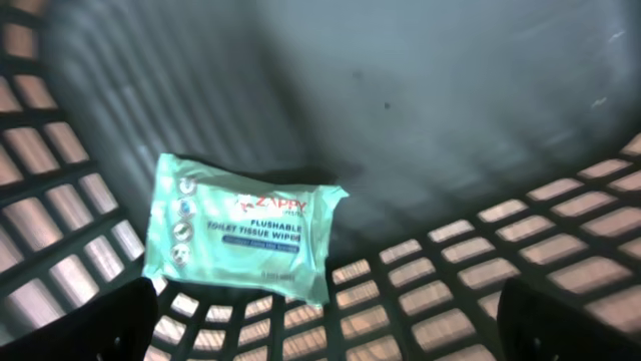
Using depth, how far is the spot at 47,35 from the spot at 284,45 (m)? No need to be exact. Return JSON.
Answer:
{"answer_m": 0.14}
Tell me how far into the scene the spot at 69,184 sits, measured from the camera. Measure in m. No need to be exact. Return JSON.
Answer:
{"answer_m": 0.19}
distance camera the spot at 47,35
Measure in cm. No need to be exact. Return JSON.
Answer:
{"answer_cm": 20}
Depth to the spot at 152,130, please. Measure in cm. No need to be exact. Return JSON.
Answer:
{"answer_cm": 22}
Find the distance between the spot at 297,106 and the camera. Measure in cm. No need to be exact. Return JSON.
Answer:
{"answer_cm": 22}
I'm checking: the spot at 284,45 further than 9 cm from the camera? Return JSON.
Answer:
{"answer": true}
